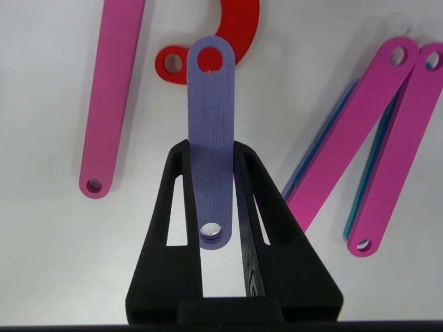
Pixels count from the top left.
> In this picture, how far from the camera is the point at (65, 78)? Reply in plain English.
The point at (65, 78) sits 147 millimeters from the camera.
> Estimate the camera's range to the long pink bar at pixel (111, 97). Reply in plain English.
The distance between the lens and the long pink bar at pixel (111, 97) is 148 millimeters.
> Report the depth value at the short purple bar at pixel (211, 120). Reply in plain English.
The z-distance from the camera to the short purple bar at pixel (211, 120) is 117 millimeters.
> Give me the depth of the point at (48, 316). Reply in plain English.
By my estimate, the point at (48, 316) is 196 millimeters from the camera.
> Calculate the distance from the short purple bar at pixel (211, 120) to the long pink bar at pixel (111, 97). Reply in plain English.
The straight-line distance between the short purple bar at pixel (211, 120) and the long pink bar at pixel (111, 97) is 64 millimeters.
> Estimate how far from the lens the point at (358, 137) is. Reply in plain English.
From the lens, the point at (358, 137) is about 171 millimeters away.
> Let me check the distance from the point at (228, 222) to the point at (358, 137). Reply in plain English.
The 3D distance between the point at (228, 222) and the point at (358, 137) comes to 92 millimeters.
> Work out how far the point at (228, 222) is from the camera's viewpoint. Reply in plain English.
By my estimate, the point at (228, 222) is 130 millimeters from the camera.
